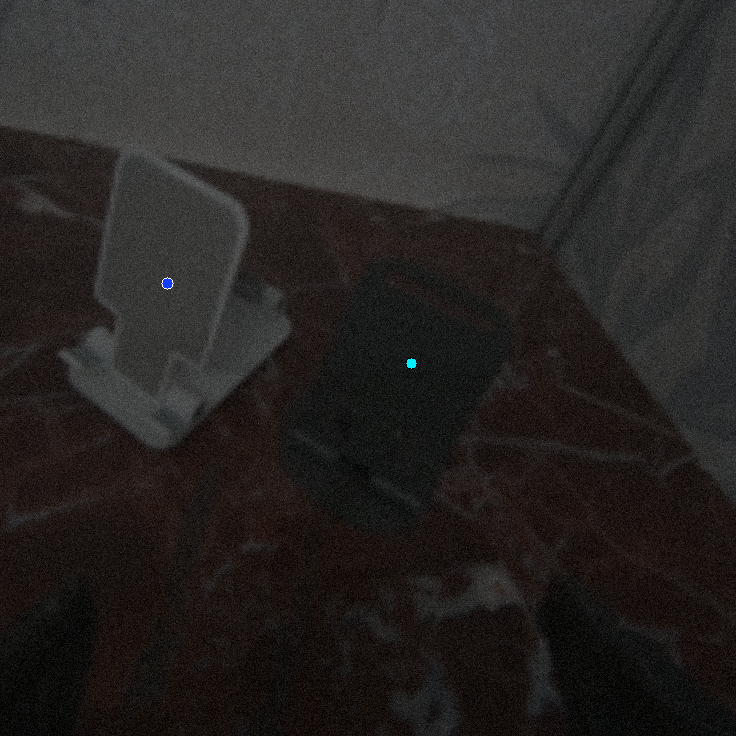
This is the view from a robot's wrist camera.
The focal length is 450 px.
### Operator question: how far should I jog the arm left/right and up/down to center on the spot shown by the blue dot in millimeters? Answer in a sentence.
To line the gripper up with the spot shown by the blue dot, it should move 57 millimeters to the left and 23 millimeters up.

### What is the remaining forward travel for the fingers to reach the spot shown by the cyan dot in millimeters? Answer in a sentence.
Only counting the approach direction, the spot shown by the cyan dot is forward of the fingertip plane by 85 millimeters.

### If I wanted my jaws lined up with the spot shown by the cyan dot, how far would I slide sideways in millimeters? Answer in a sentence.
Taken left-right from the claw, the spot shown by the cyan dot is located 39 millimeters to the right.

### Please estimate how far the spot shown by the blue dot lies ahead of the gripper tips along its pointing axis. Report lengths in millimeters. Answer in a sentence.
The along-axis distance from the fingertips to the spot shown by the blue dot works out to 115 millimeters.

